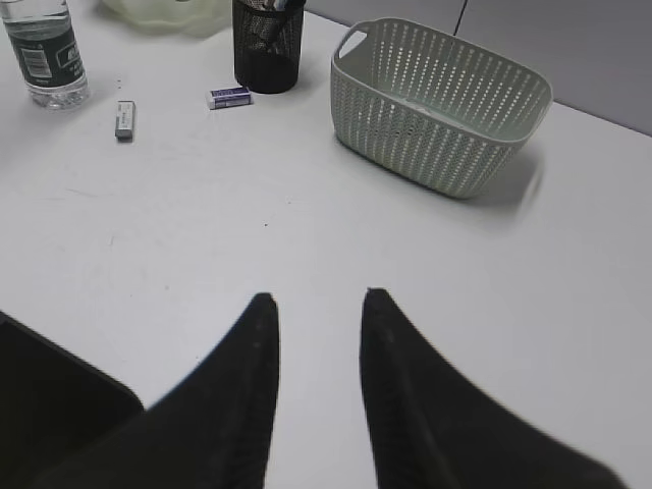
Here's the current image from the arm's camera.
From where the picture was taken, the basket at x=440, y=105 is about 589 mm away.
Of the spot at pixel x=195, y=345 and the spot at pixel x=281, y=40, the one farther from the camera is the spot at pixel x=281, y=40.
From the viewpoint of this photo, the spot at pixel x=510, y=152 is 451 mm away.
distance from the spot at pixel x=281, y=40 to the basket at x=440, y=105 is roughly 197 mm
